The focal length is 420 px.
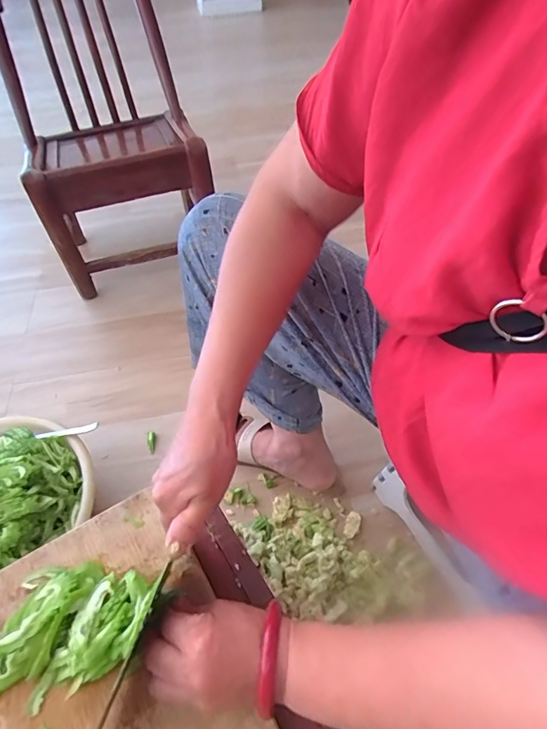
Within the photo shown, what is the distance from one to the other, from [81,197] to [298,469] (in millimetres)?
665

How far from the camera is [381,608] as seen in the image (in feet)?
1.986

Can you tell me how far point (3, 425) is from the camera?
67.0 centimetres

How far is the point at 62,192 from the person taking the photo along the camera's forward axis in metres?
0.790

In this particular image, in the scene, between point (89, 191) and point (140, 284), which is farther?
point (140, 284)

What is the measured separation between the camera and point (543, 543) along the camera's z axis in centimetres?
22.3

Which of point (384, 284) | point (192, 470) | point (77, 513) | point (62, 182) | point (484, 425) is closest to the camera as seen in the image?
point (484, 425)

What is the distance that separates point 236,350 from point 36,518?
411 mm

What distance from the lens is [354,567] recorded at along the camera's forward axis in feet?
2.095

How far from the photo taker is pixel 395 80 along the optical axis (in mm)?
210

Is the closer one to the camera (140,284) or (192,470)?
(192,470)

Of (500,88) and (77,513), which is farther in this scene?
(77,513)

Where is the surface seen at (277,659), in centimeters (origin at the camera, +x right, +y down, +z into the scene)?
(0.2, 21.6, 33.3)

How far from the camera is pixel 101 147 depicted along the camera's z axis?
936 millimetres

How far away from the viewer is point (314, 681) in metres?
0.316

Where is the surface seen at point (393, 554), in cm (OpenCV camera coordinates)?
(17.1, 27.1, 65.1)

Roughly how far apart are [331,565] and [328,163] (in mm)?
545

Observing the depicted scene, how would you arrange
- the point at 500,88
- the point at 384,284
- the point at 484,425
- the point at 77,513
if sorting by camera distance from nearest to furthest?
the point at 500,88 → the point at 484,425 → the point at 384,284 → the point at 77,513

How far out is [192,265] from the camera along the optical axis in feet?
1.615

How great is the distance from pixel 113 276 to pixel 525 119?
0.959 m

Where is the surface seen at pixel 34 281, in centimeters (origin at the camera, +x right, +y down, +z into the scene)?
(-61.4, -21.4, 103.1)

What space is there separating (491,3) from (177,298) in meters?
0.907

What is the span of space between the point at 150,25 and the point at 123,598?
0.991 metres
